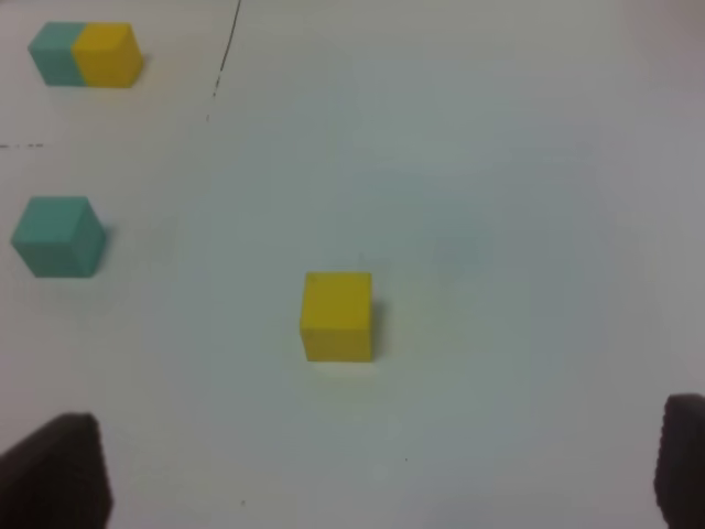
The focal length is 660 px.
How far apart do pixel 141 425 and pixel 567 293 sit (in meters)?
0.273

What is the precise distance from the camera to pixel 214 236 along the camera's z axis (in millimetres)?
481

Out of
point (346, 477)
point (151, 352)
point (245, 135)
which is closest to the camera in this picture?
point (346, 477)

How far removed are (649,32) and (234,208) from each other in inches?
15.77

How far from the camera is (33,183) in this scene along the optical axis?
1.751ft

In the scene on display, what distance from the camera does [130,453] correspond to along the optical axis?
0.379 metres

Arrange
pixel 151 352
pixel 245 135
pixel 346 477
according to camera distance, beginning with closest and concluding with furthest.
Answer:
1. pixel 346 477
2. pixel 151 352
3. pixel 245 135

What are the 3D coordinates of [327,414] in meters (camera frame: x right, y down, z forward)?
(-0.013, 0.084, 0.384)

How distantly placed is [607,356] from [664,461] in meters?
0.293

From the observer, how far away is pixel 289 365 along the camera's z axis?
0.407 metres

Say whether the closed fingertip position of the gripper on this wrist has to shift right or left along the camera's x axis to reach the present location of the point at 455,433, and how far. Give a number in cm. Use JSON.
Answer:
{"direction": "right", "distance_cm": 5.4}

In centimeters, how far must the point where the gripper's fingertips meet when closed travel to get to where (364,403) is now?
27.1

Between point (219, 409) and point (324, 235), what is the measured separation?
0.146 metres

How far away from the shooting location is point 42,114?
59.0 centimetres

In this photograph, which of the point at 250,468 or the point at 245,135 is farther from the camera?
the point at 245,135

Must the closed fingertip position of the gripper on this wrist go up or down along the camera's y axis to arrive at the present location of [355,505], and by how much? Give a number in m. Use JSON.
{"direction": "down", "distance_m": 0.093}

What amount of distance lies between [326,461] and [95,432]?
0.265 metres

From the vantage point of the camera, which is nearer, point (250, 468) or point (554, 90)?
point (250, 468)

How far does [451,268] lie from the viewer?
44.5 cm

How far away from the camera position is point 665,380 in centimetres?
38.0

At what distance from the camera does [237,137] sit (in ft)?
1.804

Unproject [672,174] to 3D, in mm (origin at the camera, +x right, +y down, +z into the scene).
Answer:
(232, -68, 482)

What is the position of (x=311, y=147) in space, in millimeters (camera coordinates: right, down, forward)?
(-31, -98, 536)

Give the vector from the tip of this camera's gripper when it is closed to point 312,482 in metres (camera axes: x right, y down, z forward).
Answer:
(-0.025, 0.084, 0.240)

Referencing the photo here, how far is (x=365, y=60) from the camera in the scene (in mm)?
605

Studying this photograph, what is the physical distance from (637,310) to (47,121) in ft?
1.625

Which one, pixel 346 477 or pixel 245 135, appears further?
pixel 245 135
